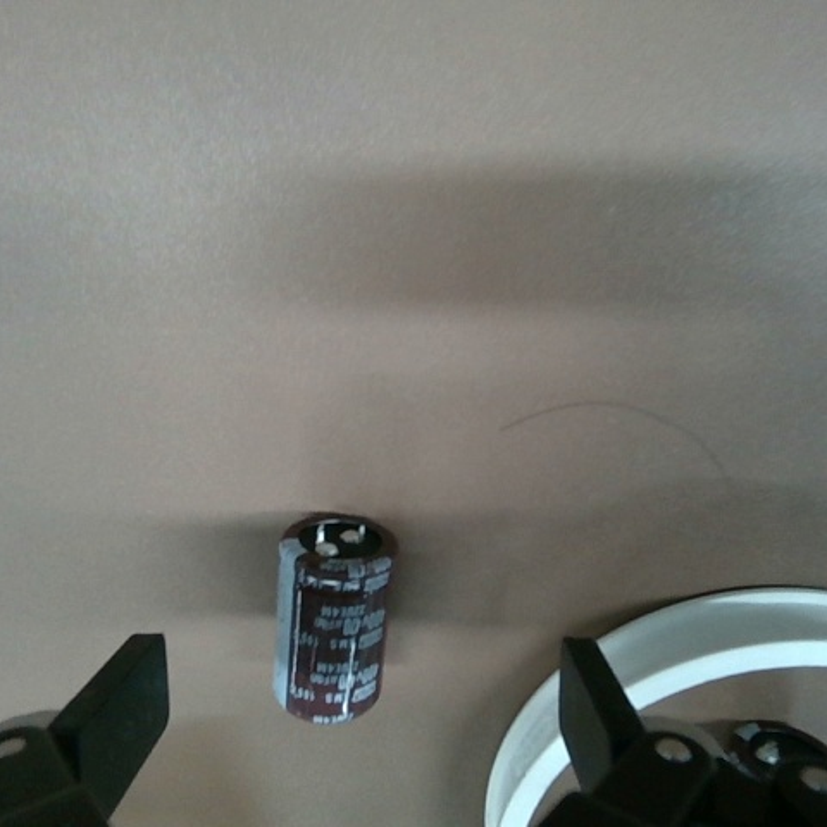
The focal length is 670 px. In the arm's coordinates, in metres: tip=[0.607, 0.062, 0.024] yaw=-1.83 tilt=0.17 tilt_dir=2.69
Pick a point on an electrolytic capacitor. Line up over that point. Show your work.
Electrolytic capacitor: at (335, 615)
Going straight down, the gripper lands at: (364, 662)
Error right in the picture: about -0.007 m
Error up in the picture: about 0.015 m
Picture right, in the arm's axes = (cos(yaw), sin(yaw)) = (cos(-1.83), sin(-1.83)) = (-0.256, -0.967)
Picture up, in the arm's axes = (-sin(yaw), cos(yaw)) = (0.967, -0.256)
Move = error right * picture right + error up * picture up = -0.007 * (-0.256, -0.967) + 0.015 * (0.967, -0.256) = (0.016, 0.003) m
Goal = tip + move = (0.607, 0.062) + (0.016, 0.003) = (0.623, 0.065) m
Length of the move = sqrt(0.016^2 + 0.003^2) = 0.016 m
Lined up to begin with (within 0.02 m)? 0.016 < 0.02, so yes
